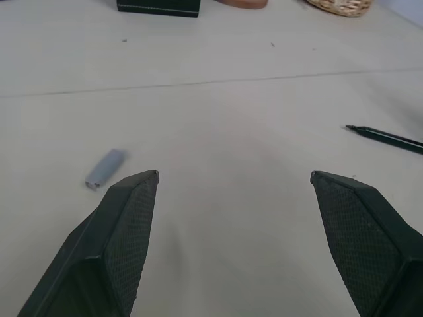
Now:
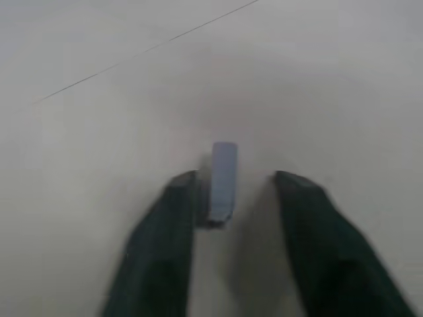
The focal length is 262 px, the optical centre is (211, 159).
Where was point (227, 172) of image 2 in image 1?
[110, 163]
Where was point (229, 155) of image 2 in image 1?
[116, 156]
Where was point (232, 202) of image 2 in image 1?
[103, 175]
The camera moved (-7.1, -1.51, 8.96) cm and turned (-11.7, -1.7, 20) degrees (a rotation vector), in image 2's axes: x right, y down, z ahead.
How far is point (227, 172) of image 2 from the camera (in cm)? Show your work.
Same point in image 1: (110, 163)
Lens distortion: small
With the camera's turn undone = (110, 163) rotated by (11.7, 1.7, -20) degrees = (116, 143)
Shift in x = 116 - 227 = -111 px
Pixels from centre = 116 - 211 = -95 px
Depth = (focal length * move right - pixels from centre * move ahead) / shift = (262 * (-7.1) - (-95) * 8.96) / (-111) = (-1860.2 - (-851.2)) / (-111) = -1009 / (-111) = 9.1 cm
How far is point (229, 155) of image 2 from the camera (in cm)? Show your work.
Same point in image 1: (116, 156)
Lens distortion: small
With the camera's turn undone = (116, 156) rotated by (11.7, 1.7, -20) degrees = (119, 135)
Shift in x = 119 - 229 = -110 px
Pixels from centre = 119 - 211 = -92 px
Depth = (focal length * move right - pixels from centre * move ahead) / shift = (262 * (-7.1) - (-92) * 8.96) / (-110) = (-1860.2 - (-824.32)) / (-110) = -1035.88 / (-110) = 9.4 cm
